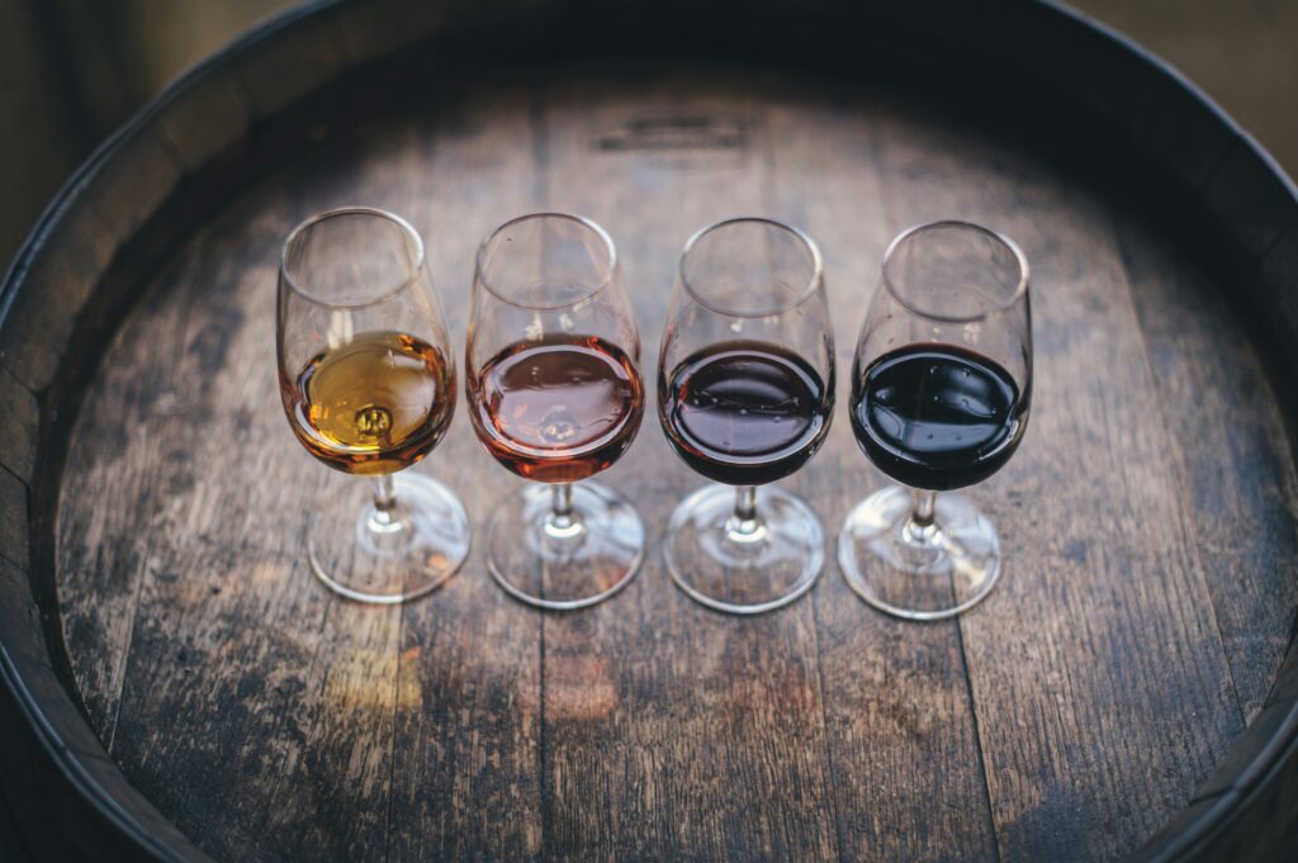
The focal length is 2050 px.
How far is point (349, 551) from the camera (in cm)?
75.4
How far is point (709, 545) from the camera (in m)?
0.758
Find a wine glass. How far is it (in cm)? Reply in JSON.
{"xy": [554, 408], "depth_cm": 72.9}
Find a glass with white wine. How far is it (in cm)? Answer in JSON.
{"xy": [370, 402], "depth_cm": 73.6}
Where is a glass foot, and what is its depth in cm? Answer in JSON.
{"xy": [919, 555], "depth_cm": 75.5}
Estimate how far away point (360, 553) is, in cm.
75.5
